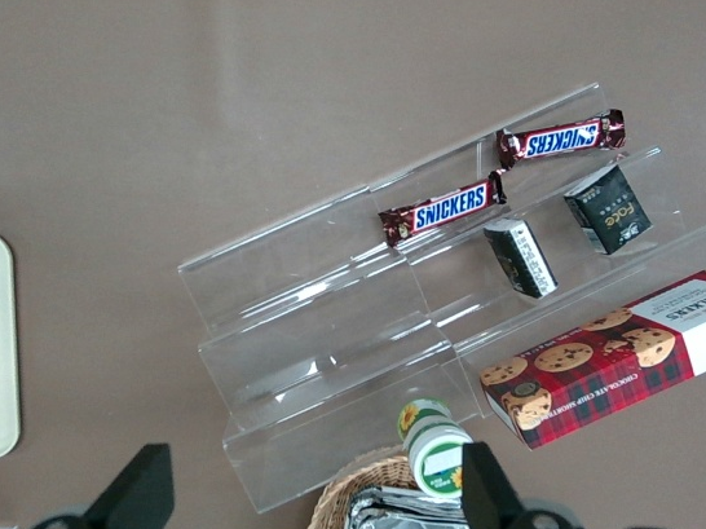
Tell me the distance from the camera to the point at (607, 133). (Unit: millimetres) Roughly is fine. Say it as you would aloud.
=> Five hundred thirty-nine millimetres.
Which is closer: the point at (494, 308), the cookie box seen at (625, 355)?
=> The cookie box seen at (625, 355).
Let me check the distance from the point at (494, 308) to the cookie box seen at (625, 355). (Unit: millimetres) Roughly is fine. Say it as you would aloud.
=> Two hundred three millimetres.
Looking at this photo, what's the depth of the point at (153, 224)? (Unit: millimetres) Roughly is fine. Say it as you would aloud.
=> Five hundred sixty-five millimetres.
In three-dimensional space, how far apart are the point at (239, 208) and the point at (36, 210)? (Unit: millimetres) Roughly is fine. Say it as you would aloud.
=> Two hundred sixteen millimetres.
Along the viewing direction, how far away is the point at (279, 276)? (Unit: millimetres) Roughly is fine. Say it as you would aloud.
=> Five hundred seventy-six millimetres.
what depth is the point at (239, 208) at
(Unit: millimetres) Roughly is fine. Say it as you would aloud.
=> Five hundred sixty-seven millimetres.
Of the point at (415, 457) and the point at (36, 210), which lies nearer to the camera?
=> The point at (415, 457).
